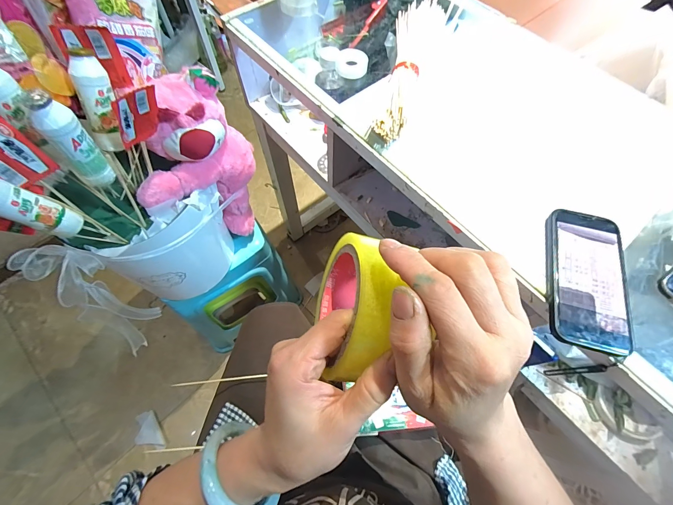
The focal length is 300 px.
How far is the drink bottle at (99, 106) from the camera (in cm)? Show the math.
Opposite edges: (75, 49), (117, 151)
True span parallel to the image plane ≈ 13.8 cm
Span in pixels = √((117 - 75)² + (151 - 49)²) = 110 px
Depth = focal length × true span / span in pixels = 300 × 13.8 / 110 = 37.6 cm
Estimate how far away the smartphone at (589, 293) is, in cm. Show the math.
Opposite edges: (579, 212), (593, 351)
True span parallel to the image plane ≈ 15.3 cm
Span in pixels = √((593 - 579)² + (351 - 212)²) = 140 px
Depth = focal length × true span / span in pixels = 300 × 15.3 / 140 = 32.8 cm
